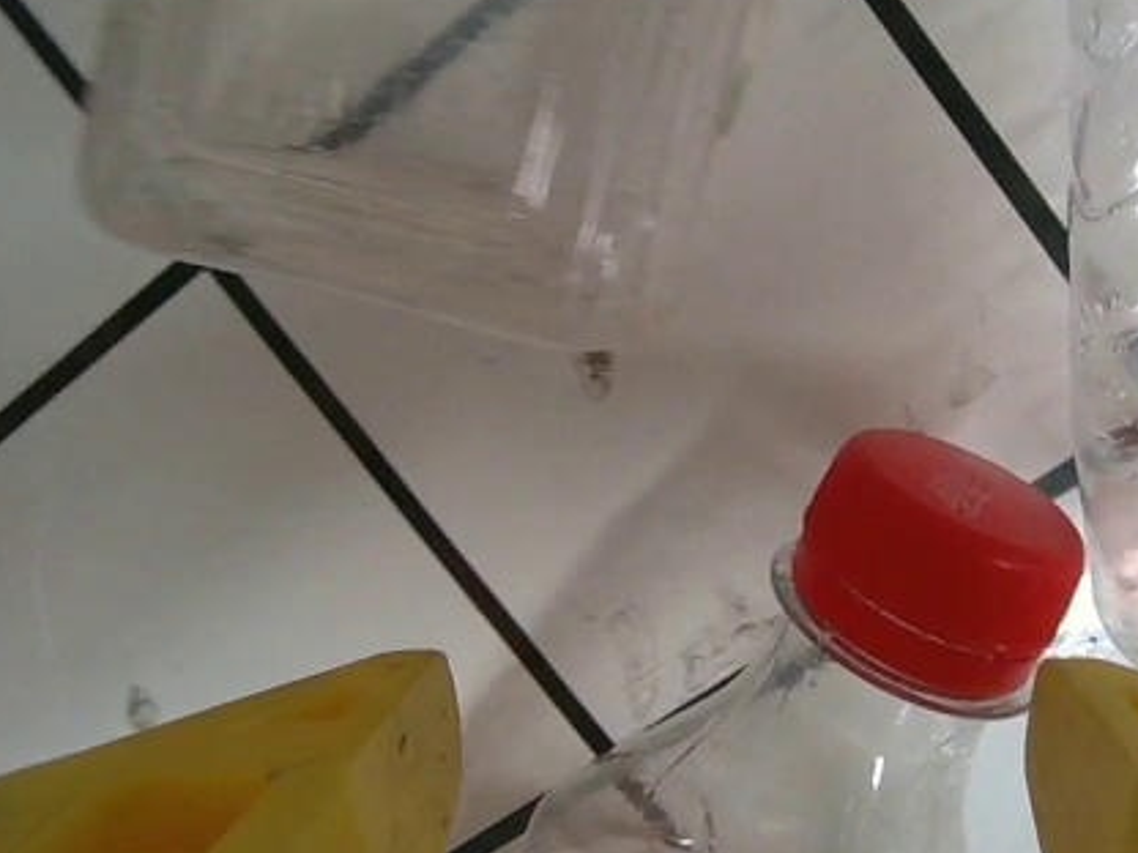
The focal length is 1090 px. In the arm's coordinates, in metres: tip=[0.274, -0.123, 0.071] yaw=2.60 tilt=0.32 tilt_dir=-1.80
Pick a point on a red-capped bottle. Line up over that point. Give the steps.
Red-capped bottle: pixel (936, 570)
Going straight down, the gripper lands at: (782, 481)
Error right in the picture ≈ 0.018 m
Error up in the picture ≈ 0.007 m (as if seen from straight overhead; perspective puts the point's pixel below the landing spot)
Picture right, in the arm's axes = (cos(yaw), sin(yaw)) = (cos(2.60), sin(2.60)) = (-0.857, 0.516)
Picture up, in the arm's axes = (-sin(yaw), cos(yaw)) = (-0.516, -0.857)
Move = error right × picture right + error up × picture up = 0.018 × (-0.857, 0.516) + 0.007 × (-0.516, -0.857) = (-0.019, 0.003) m
Goal = tip + move = (0.274, -0.123) + (-0.019, 0.003) = (0.255, -0.120) m
Length of the move = √((-0.019)² + 0.003²) = 0.019 m
Lined up to begin with (within 0.02 m)? 0.019 < 0.02, so yes
